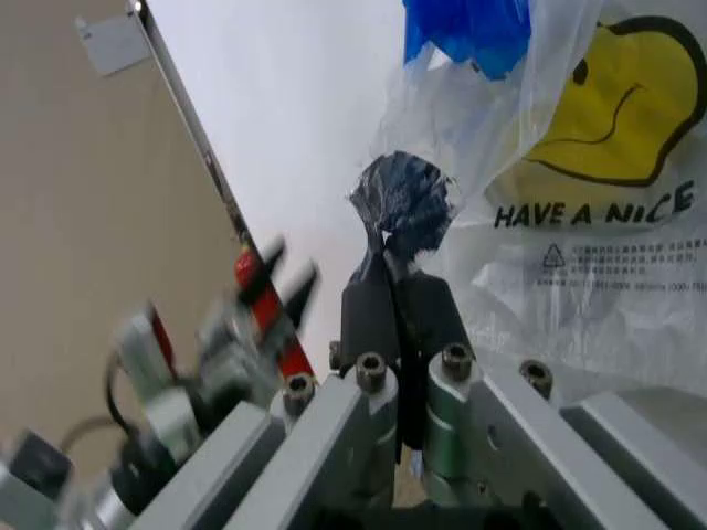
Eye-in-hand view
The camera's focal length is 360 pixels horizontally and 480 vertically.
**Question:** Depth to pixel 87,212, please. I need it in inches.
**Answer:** 70.7

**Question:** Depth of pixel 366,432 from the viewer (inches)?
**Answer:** 3.2

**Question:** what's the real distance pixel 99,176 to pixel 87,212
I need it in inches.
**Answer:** 6.0

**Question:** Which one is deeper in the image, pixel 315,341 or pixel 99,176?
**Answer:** pixel 99,176

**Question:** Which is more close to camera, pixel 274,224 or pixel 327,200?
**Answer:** pixel 327,200

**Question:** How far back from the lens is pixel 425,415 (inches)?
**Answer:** 3.8

